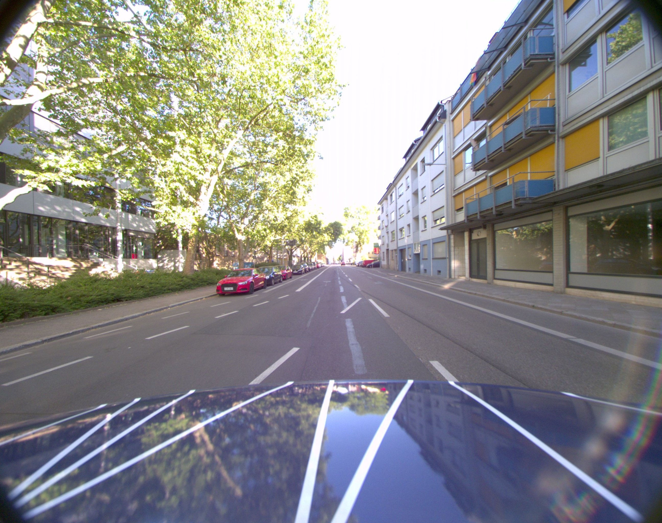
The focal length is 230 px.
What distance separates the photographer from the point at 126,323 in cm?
735

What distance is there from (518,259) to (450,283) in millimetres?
3727

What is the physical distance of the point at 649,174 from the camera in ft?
18.7

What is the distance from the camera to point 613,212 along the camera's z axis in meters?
7.32

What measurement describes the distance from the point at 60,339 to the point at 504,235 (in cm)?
1798

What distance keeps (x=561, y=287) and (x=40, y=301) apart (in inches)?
699

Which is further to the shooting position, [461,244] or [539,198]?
[461,244]

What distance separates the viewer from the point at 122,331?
6.50 meters

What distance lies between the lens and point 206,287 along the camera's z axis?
15.6 meters

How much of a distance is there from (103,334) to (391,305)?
881 cm

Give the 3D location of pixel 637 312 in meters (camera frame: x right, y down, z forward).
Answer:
(8.40, 1.34, 6.41)

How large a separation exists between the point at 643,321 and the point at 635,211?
149 inches

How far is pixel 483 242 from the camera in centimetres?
1373

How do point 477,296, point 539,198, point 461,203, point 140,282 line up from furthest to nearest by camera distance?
point 461,203, point 140,282, point 477,296, point 539,198

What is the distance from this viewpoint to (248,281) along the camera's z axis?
12.4 meters

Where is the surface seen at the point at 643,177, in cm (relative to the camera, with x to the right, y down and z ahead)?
(795, -220, 594)

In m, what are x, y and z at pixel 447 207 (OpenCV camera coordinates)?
(8.52, -4.19, 17.20)

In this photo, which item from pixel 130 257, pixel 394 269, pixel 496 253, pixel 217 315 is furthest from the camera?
pixel 394 269

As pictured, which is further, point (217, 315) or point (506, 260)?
point (506, 260)

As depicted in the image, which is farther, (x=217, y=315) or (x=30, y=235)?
(x=30, y=235)

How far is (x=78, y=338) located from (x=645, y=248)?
24694 mm

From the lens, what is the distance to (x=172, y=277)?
13624 mm

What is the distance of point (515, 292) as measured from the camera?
1064 cm
